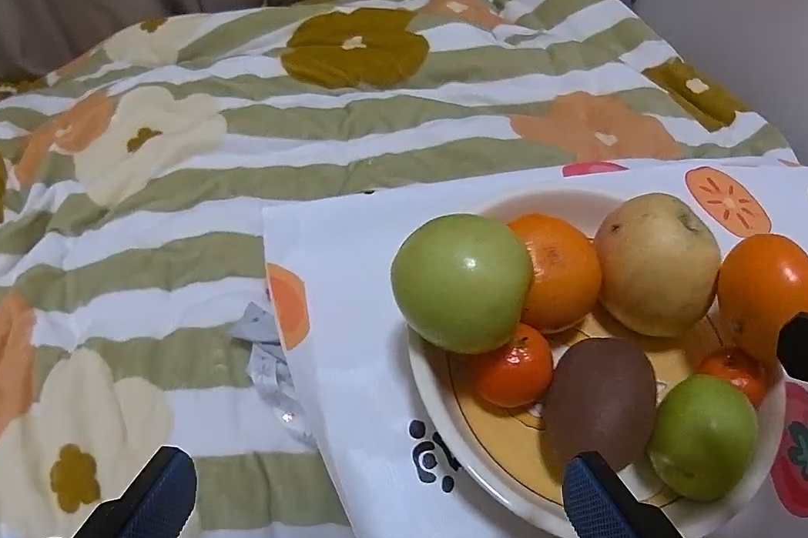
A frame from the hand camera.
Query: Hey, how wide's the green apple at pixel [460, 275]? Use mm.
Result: Best guess: 51 millimetres.
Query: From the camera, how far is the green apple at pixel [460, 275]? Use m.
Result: That's 0.164 metres.
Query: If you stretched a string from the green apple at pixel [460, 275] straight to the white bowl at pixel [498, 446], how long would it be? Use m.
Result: Straight line: 0.080 metres.
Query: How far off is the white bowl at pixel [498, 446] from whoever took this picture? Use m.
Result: The depth is 0.195 metres.
